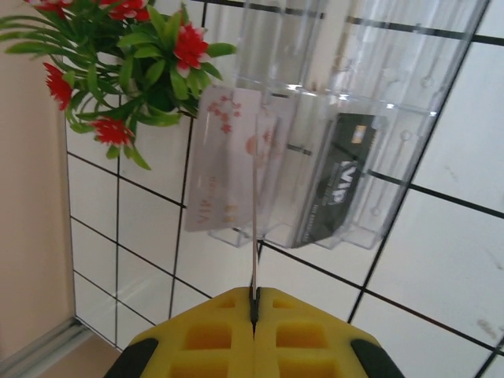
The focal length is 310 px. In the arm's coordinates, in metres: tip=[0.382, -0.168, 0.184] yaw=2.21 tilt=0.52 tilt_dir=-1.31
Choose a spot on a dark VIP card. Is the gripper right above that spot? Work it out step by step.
Dark VIP card: at (335, 186)
Going straight down, the gripper lands at: (348, 194)
Gap right in the picture ≈ -0.005 m
Gap up in the picture ≈ 0.008 m
Picture right, in the arm's axes = (cos(yaw), sin(yaw)) = (cos(2.21), sin(2.21)) = (-0.597, 0.803)
Picture up, in the arm's axes = (-sin(yaw), cos(yaw)) = (-0.803, -0.597)
Move = gap right × picture right + gap up × picture up = -0.005 × (-0.597, 0.803) + 0.008 × (-0.803, -0.597) = (-0.003, -0.009) m
Target = tip + move = (0.382, -0.168) + (-0.003, -0.009) = (0.379, -0.177) m
Distance to move = √((-0.003)² + (-0.009)²) = 0.009 m
Lined up (within 0.02 m)? 0.009 < 0.02, so yes
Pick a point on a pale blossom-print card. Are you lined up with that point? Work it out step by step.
Pale blossom-print card: at (225, 168)
Going straight down, the gripper lands at: (348, 194)
Gap right in the picture ≈ -0.058 m
Gap up in the picture ≈ 0.022 m
Picture right, in the arm's axes = (cos(yaw), sin(yaw)) = (cos(2.21), sin(2.21)) = (-0.597, 0.803)
Picture up, in the arm's axes = (-sin(yaw), cos(yaw)) = (-0.803, -0.597)
Move = gap right × picture right + gap up × picture up = -0.058 × (-0.597, 0.803) + 0.022 × (-0.803, -0.597) = (0.017, -0.060) m
Target = tip + move = (0.382, -0.168) + (0.017, -0.060) = (0.399, -0.228) m
Distance to move = √(0.017² + (-0.060)²) = 0.062 m
Lined up (within 0.02 m)? 0.062 ≥ 0.02, so no
